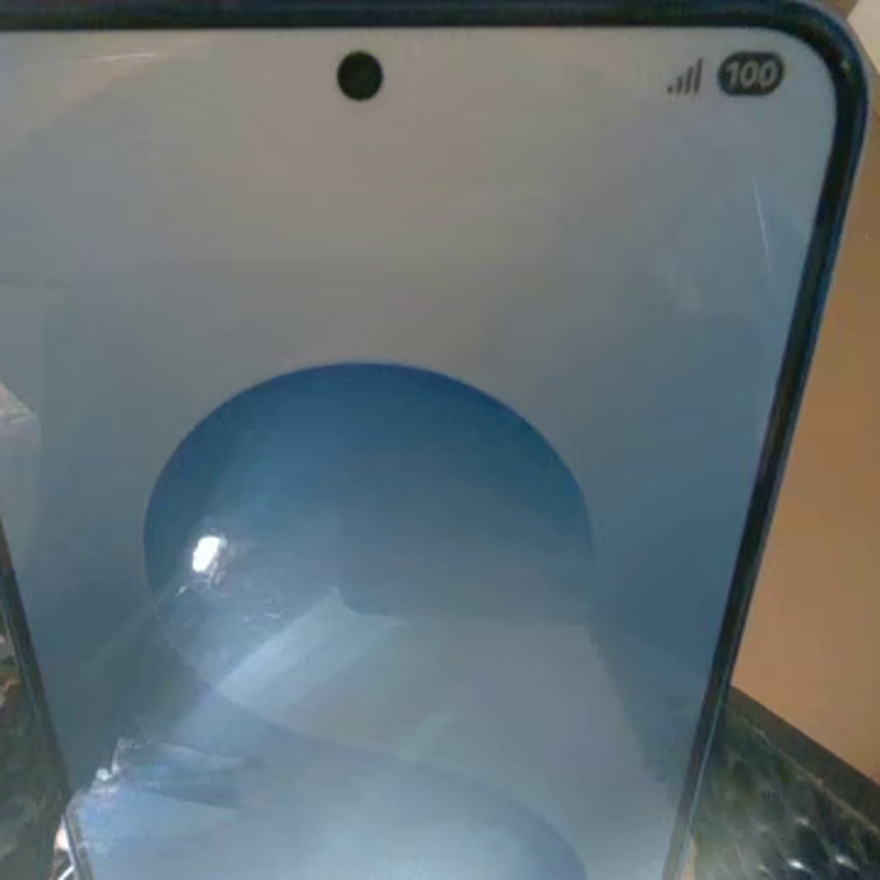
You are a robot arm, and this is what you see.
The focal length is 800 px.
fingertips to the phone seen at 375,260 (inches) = 2.2
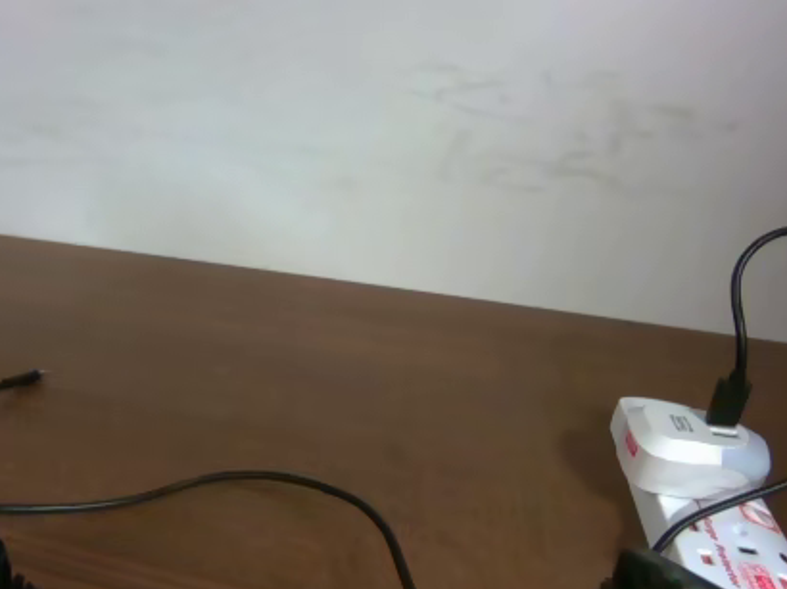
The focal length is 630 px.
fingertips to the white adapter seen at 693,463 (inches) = 12.1
